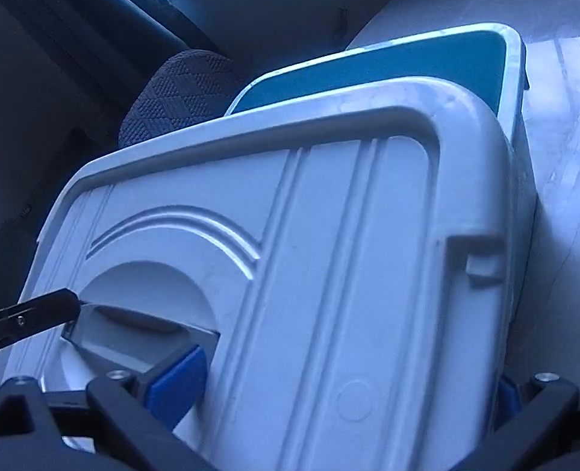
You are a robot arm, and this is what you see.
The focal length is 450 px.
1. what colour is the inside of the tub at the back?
The inside of the tub looks teal.
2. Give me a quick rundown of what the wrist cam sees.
A pale plastic storage bin fills most of the view, with its ribbed lid tilted up in front of the open tub. Dark gripper parts show along the bottom and left edges. Behind it is a dark, textured rounded shape, and the whole scene has a dim blue cast.
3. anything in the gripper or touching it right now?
Looks like the pale plastic lid
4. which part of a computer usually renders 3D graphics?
The GPU
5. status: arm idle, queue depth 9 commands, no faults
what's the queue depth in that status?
9 commands
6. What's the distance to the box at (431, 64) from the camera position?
It's about 340 mm away.
